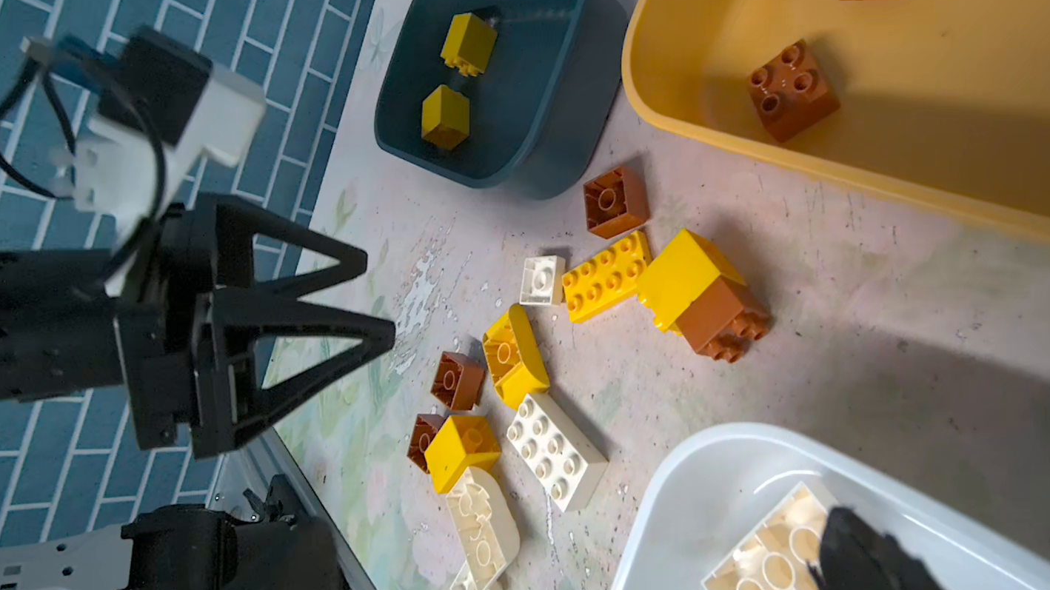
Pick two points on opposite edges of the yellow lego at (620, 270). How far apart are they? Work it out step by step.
Physical size ≈ 6.3 cm
Opposite edges: (566, 302), (650, 253)
Size in pixels = √((650 − 566)² + (302 − 253)²) = 97 px
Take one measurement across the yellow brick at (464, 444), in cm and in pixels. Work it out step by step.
Physical size ≈ 4.9 cm
Opposite edges: (428, 465), (492, 430)
Size in pixels = √((492 − 428)² + (465 − 430)²) = 73 px
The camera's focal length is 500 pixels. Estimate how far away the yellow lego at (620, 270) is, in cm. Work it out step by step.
Depth = focal length × physical size ÷ size in pixels = 500 × 6.3 ÷ 97 = 32.5 cm
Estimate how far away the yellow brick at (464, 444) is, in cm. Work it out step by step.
Depth = focal length × physical size ÷ size in pixels = 500 × 4.9 ÷ 73 = 33.6 cm
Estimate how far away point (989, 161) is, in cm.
20.0
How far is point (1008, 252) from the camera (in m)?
0.192
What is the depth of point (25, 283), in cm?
17.5
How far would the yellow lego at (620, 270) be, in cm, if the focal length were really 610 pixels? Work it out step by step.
Depth = focal length × physical size ÷ size in pixels = 610 × 6.3 ÷ 97 = 39.6 cm
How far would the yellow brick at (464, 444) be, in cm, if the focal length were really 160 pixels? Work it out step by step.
Depth = focal length × physical size ÷ size in pixels = 160 × 4.9 ÷ 73 = 10.7 cm
